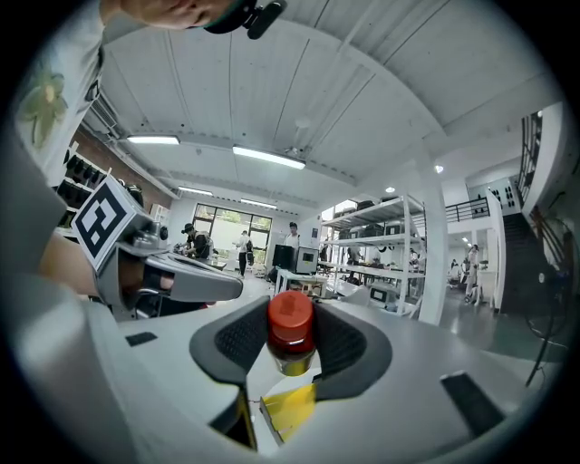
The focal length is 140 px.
**Question:** Could you work out the distance between the point at x=304, y=197 and the point at x=216, y=170, in feet?
**Answer:** 9.1 feet

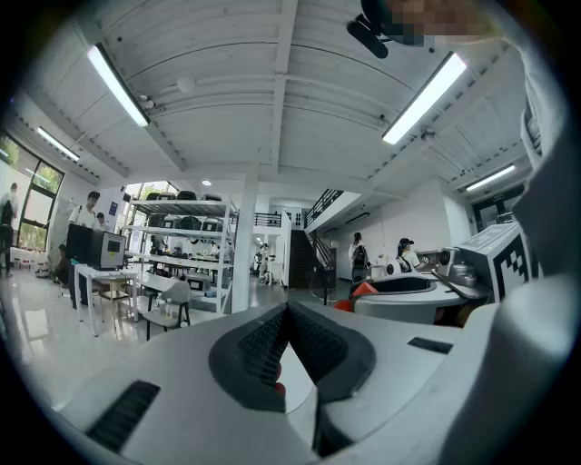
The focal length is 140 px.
**Question:** Could you work out the distance between the point at x=374, y=260 and the point at x=237, y=143, in feet?
**Answer:** 15.6 feet

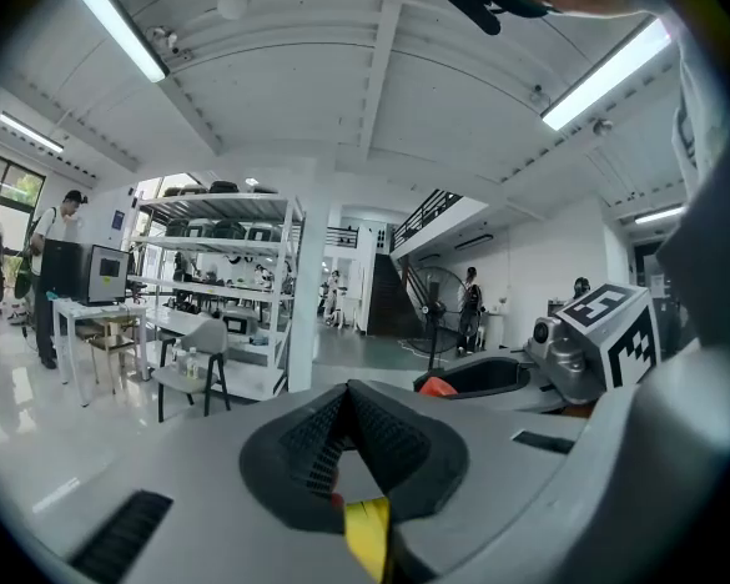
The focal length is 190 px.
**Question:** Could you work out the distance between the point at x=452, y=260 and the point at x=238, y=135, in feet?
**Answer:** 18.8 feet

